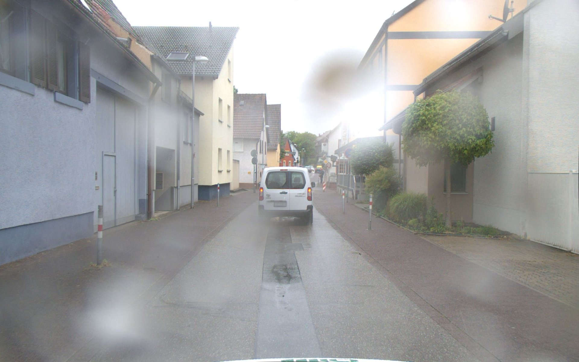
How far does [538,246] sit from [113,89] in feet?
35.8

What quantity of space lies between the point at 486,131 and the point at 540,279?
654cm

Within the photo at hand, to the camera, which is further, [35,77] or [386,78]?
[386,78]

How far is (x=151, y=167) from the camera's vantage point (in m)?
15.9

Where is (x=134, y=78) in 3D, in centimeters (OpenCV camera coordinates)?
(-468, -277, 1425)

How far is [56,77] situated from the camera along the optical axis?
29.4 feet

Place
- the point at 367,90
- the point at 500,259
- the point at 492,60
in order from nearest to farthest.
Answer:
the point at 500,259 → the point at 492,60 → the point at 367,90

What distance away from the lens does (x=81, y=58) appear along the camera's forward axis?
10332mm

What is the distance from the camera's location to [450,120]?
1330 cm

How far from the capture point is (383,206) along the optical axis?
19.4 m

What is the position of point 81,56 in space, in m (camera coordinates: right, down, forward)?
(-4.53, -2.46, 10.37)

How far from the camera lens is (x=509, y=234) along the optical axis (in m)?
12.9

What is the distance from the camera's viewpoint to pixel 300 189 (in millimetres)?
15062

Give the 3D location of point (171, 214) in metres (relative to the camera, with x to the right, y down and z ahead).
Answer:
(-4.67, 1.32, 18.48)

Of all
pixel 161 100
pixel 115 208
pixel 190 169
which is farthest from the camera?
pixel 190 169

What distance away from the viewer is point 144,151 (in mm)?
15794

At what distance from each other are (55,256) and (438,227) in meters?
9.60

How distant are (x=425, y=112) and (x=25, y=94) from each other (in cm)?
983

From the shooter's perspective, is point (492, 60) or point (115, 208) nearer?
point (115, 208)

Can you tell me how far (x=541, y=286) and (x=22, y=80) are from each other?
860 centimetres

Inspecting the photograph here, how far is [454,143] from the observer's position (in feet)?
43.4

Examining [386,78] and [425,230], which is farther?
[386,78]

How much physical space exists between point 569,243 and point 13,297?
10.4 metres
